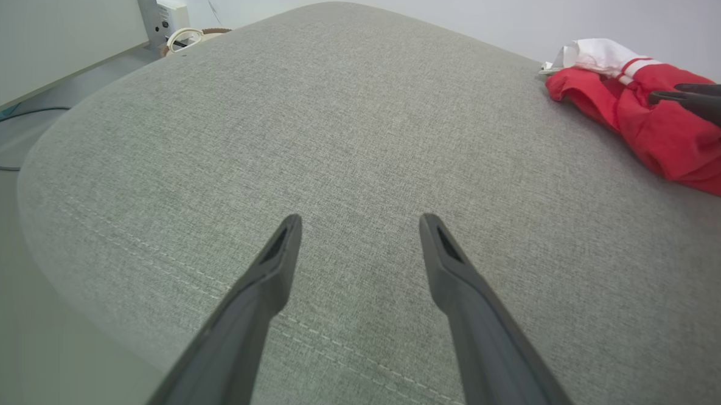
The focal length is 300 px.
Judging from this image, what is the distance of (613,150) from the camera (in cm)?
22.6

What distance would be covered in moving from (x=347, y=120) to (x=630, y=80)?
238 mm

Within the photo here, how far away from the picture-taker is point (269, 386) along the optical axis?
0.14 metres

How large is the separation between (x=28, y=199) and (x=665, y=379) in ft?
1.21

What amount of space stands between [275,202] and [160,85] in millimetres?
144

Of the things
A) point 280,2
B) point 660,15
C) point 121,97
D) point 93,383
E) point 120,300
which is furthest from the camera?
point 280,2

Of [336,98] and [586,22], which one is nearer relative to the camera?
[336,98]

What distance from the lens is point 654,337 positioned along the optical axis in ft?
0.48

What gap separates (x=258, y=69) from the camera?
0.24 meters

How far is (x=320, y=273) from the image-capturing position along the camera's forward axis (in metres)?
0.15

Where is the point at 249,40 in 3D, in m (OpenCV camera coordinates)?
(-0.105, -0.153, 0.272)

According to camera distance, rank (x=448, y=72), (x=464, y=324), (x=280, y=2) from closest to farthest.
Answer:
(x=464, y=324) < (x=448, y=72) < (x=280, y=2)

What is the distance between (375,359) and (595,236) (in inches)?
5.79

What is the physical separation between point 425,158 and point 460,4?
0.46 metres

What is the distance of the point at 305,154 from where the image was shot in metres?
0.18

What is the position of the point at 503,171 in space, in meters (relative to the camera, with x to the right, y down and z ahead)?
(0.093, -0.020, 0.195)

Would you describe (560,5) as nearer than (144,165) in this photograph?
No

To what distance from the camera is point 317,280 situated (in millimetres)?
148

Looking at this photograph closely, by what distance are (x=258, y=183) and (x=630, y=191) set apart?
246mm

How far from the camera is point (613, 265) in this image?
0.542ft

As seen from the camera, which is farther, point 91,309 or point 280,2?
point 280,2

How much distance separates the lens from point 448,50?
1.018ft

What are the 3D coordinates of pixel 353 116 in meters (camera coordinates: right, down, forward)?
(-0.005, -0.061, 0.209)
